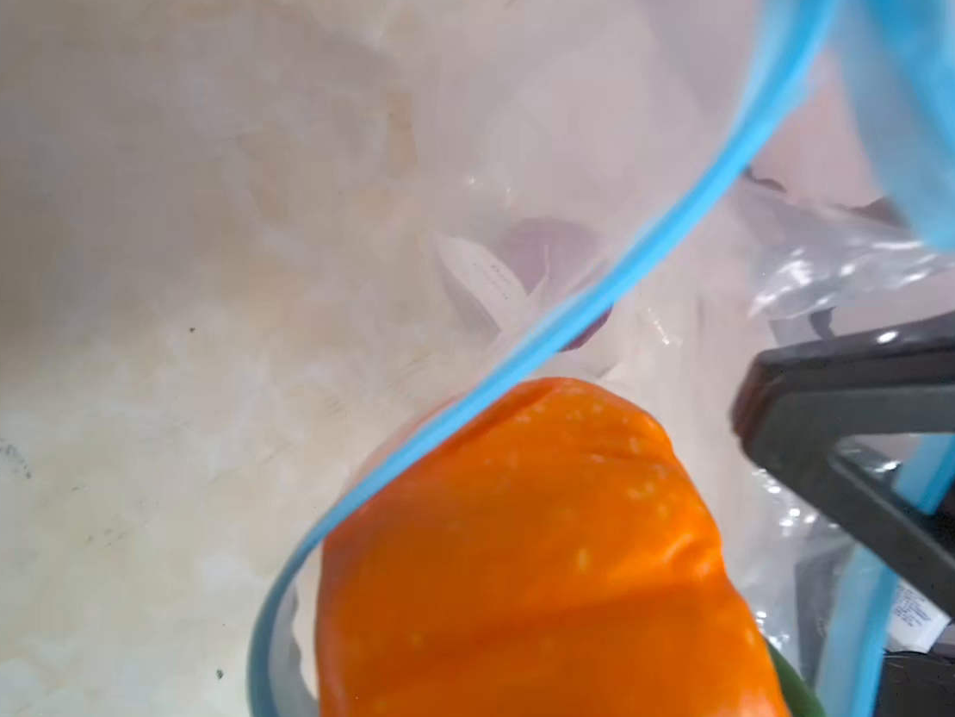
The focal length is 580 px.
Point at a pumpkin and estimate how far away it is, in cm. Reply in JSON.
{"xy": [550, 647], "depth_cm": 6.6}
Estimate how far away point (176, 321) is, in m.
0.234
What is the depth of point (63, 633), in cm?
19.3
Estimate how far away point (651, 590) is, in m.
0.070
